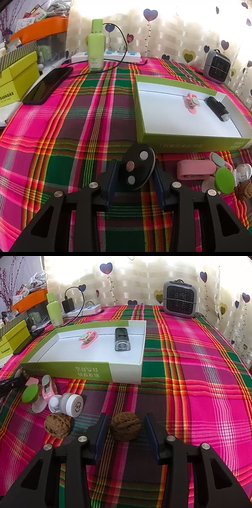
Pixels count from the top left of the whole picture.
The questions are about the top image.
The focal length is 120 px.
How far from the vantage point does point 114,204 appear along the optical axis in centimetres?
9.7

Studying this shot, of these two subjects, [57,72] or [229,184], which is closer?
[229,184]

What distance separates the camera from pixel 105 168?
123 millimetres

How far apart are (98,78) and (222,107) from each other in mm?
290

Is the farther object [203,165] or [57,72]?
[57,72]

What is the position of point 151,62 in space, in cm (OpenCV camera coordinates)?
(9.2, -24.5, 40.3)

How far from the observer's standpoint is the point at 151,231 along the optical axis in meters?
0.078

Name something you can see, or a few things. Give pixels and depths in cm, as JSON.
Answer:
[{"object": "black disc", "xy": [137, 168], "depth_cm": 10.1}, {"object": "green-walled box", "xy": [192, 144], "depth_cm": 12.4}]

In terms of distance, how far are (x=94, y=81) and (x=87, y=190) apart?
0.786 feet

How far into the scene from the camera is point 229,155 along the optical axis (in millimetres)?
136

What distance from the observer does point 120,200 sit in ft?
0.330

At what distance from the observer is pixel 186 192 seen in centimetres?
6.2

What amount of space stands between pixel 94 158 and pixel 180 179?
0.100 meters

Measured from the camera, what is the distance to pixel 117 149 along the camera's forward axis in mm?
141

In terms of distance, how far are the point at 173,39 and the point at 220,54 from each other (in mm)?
232

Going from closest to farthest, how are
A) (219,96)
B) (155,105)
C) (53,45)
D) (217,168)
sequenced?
(217,168), (155,105), (219,96), (53,45)

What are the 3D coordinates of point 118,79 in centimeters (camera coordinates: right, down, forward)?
(-1.9, -10.9, 26.5)

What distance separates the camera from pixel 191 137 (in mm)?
114
